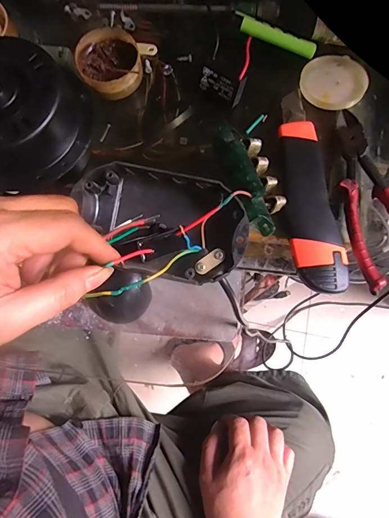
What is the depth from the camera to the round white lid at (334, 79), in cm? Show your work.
Edge pixels: (299, 82), (369, 82)
Real size across the view ≈ 6.2 cm
Size in pixels = 369 − 299 = 70 px
Focal length ≈ 360 px
Distance = focal length × real size / size in pixels = 360 × 6.2 / 70 = 31.9 cm
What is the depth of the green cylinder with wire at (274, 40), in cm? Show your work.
Edge pixels: (241, 22), (315, 53)
Real size across the view ≈ 7.0 cm
Size in pixels = √((315 − 241)² + (53 − 22)²) = 80 px
Distance = focal length × real size / size in pixels = 360 × 7.0 / 80 = 31.5 cm
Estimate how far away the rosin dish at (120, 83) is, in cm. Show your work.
Edge pixels: (110, 27), (110, 100)
Real size across the view ≈ 6.4 cm
Size in pixels = 100 − 27 = 73 px
Distance = focal length × real size / size in pixels = 360 × 6.4 / 73 = 31.6 cm
